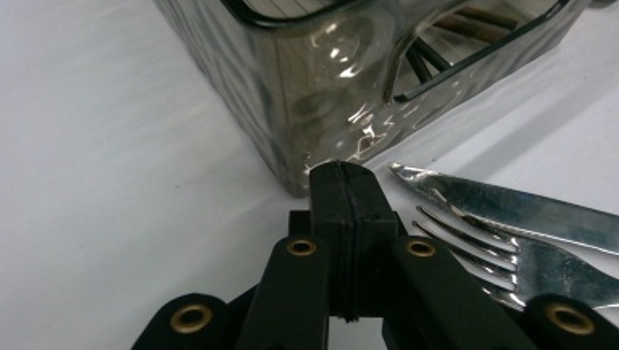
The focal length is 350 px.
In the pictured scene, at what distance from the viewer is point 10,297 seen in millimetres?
117

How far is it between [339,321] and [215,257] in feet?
0.155

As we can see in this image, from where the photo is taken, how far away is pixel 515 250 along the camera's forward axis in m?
0.116

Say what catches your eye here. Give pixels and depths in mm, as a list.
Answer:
- knife blade (529,210): 121 mm

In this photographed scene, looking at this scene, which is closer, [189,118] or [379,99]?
[379,99]

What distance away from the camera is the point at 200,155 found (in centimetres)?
14.1

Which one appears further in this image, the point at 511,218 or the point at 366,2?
the point at 511,218

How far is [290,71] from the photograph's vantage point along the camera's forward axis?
7.4cm

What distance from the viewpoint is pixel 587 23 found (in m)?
0.169

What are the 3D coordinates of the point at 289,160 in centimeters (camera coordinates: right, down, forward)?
(-0.6, -0.4, 10.6)

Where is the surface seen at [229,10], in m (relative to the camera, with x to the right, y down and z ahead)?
(-0.015, -0.031, 0.066)

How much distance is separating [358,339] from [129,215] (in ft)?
0.302

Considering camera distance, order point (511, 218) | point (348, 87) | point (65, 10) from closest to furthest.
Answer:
point (348, 87), point (511, 218), point (65, 10)

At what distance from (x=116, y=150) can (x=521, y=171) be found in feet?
0.530

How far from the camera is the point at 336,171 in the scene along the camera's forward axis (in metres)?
0.098

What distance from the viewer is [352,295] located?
7.9cm

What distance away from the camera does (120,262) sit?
0.400 ft

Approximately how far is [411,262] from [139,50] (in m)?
0.164
